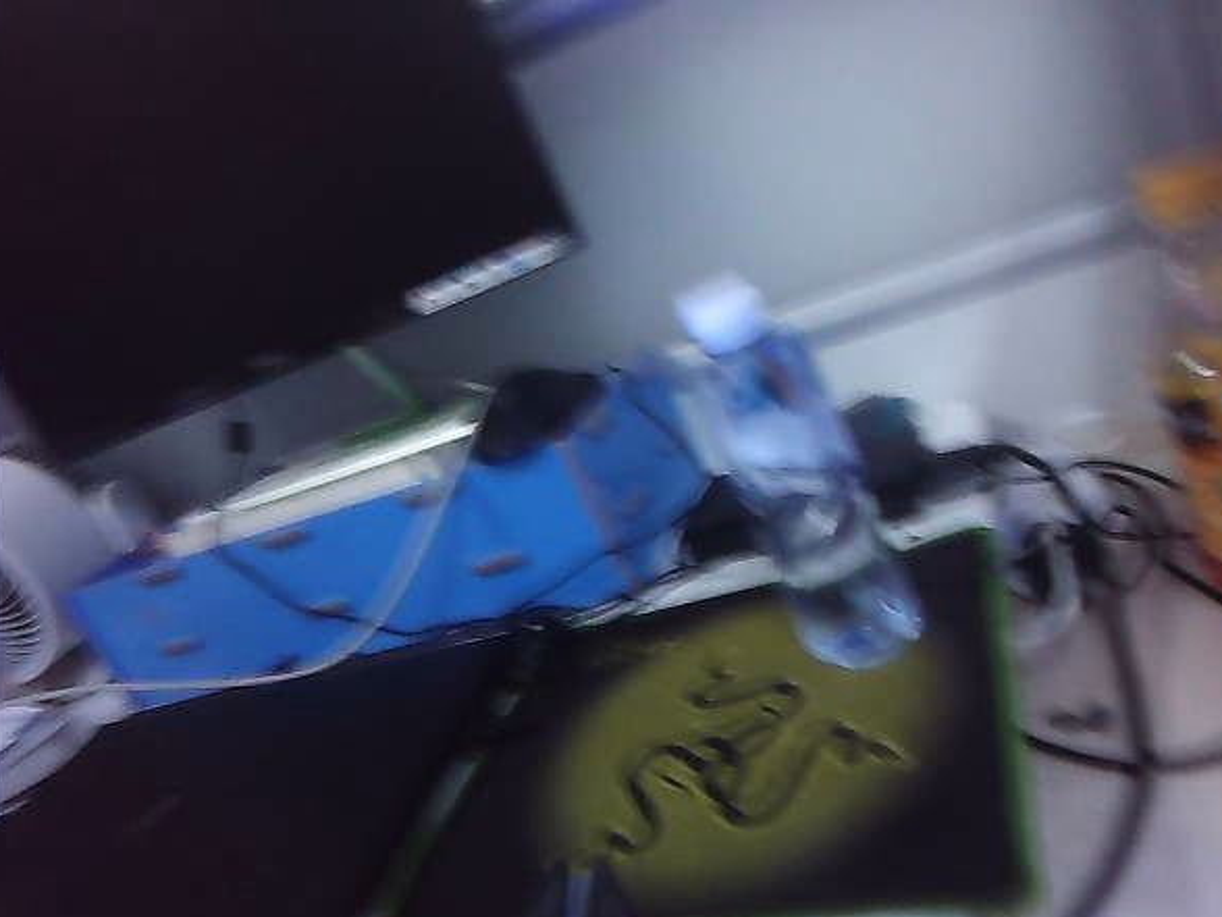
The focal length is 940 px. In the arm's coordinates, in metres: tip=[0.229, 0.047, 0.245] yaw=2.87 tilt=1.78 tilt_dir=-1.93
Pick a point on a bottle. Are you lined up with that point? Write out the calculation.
Bottle: pixel (801, 479)
Spot straight below the gripper: below the image
Offset right in the image ≈ 0.035 m
Offset up in the image ≈ 0.317 m
Image right, in the arm's axes = (cos(yaw), sin(yaw)) = (cos(2.87), sin(2.87)) = (-0.963, 0.268)
Image up, in the arm's axes = (-sin(yaw), cos(yaw)) = (-0.268, -0.963)
Move = offset right * image right + offset up * image up = 0.035 * (-0.963, 0.268) + 0.317 * (-0.268, -0.963) = (-0.119, -0.296) m
New position = tip + move = (0.229, 0.047) + (-0.119, -0.296) = (0.110, -0.249) m
Distance to move = sqrt((-0.119)^2 + (-0.296)^2) = 0.319 m
Lined up (within 0.02 m)? 0.319 >= 0.02, so no
